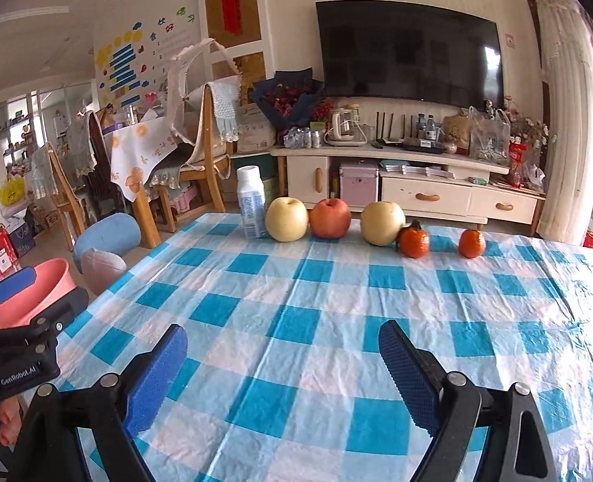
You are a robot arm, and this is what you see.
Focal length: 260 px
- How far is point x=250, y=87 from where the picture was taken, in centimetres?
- 156.7 centimetres
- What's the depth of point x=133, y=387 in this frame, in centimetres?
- 6.0 centimetres
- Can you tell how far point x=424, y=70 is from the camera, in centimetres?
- 120.4 centimetres
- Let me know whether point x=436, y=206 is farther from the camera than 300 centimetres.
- Nope
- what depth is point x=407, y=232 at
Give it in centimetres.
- 40.0 centimetres
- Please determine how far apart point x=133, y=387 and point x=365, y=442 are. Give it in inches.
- 7.7 inches
